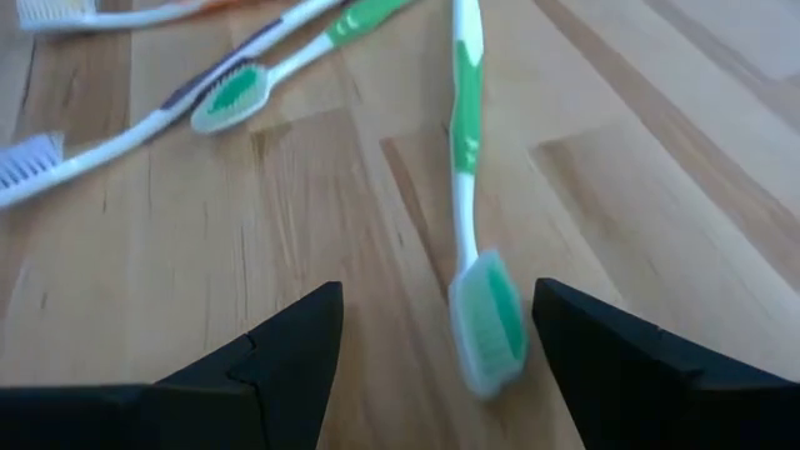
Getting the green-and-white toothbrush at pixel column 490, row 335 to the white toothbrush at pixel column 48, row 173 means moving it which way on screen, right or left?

left

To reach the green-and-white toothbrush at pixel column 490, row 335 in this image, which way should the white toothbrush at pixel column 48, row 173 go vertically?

down

